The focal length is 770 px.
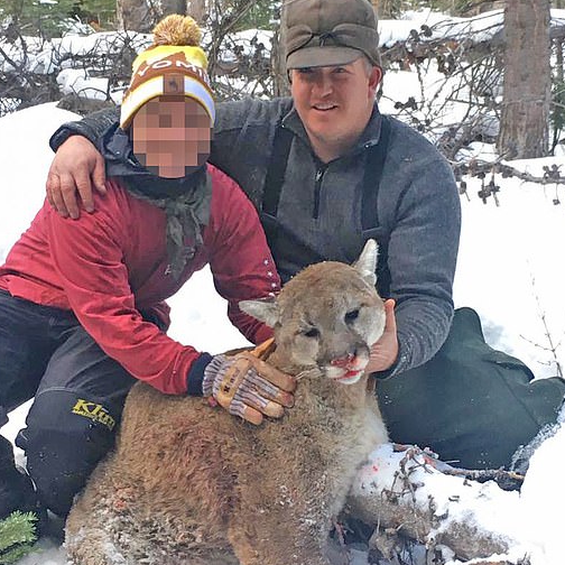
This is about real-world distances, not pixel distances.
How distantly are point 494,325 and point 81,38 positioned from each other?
25.0 ft

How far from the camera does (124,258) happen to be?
3490 millimetres

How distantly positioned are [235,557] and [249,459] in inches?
18.0

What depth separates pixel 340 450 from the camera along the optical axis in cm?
323

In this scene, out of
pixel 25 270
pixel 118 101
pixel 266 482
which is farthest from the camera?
pixel 118 101

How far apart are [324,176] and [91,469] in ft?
5.84

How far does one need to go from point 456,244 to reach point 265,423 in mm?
1270

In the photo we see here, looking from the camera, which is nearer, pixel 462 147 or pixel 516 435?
pixel 516 435

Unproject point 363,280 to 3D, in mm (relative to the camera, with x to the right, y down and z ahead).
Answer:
(350, -7, 3337)

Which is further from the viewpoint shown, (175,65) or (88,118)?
(88,118)

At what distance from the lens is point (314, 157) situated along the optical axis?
12.9 ft

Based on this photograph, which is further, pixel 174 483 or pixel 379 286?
pixel 379 286

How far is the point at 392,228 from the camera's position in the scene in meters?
3.72

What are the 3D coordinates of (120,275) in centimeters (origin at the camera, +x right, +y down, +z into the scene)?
(-70, -3, 333)

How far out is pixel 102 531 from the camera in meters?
3.19

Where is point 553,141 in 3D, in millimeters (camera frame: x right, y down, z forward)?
(3255, -1690, 9388)

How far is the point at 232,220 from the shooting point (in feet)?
12.2

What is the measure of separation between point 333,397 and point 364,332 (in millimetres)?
326

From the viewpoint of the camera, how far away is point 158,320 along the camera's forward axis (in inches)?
156

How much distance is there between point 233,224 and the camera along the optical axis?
3.72 meters

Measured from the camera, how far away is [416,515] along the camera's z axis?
2988 millimetres

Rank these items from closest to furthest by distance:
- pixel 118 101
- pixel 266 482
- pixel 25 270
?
pixel 266 482
pixel 25 270
pixel 118 101

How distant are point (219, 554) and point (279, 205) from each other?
5.66 feet
